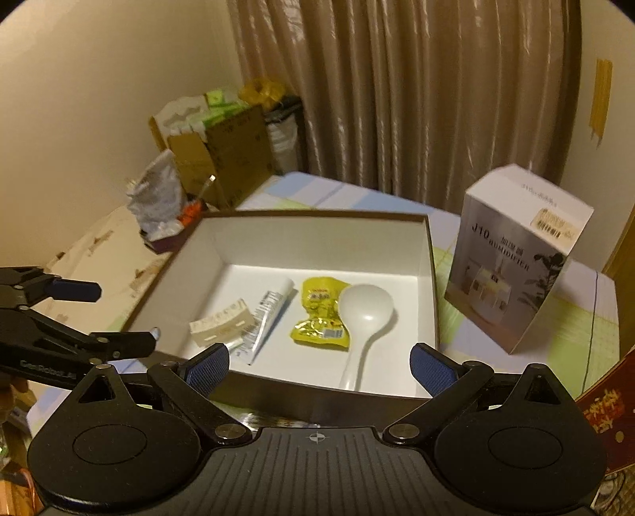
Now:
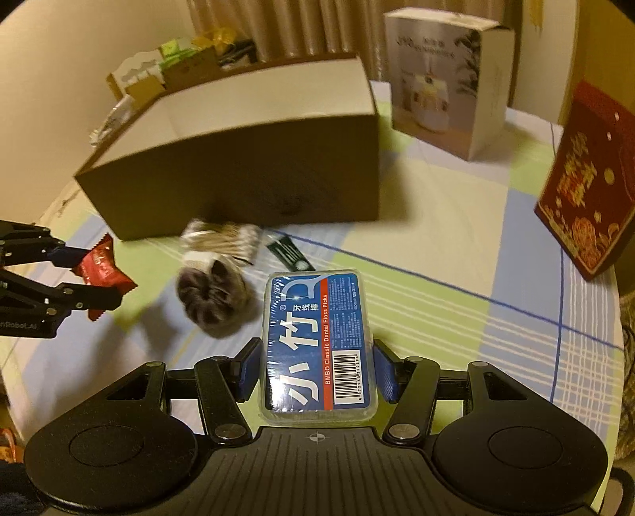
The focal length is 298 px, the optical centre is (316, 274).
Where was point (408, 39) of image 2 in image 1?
[485, 231]
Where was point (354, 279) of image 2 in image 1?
out of view
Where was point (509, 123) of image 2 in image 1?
[557, 283]
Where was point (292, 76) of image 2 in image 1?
[350, 229]
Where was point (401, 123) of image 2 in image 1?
[454, 298]
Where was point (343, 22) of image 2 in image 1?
[394, 94]
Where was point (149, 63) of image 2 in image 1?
[193, 109]
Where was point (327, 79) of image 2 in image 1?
[387, 238]
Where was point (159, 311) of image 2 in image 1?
hidden
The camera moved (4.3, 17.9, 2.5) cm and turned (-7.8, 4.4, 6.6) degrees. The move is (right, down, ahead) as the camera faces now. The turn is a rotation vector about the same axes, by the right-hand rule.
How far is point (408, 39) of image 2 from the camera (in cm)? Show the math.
Match in image 1: (485, 231)
Lens distortion: too large to triangulate
Estimated depth ≈ 26.5 cm
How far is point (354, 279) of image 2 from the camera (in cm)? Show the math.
Match in image 1: out of view, so can't triangulate
Estimated depth ≈ 14.7 cm
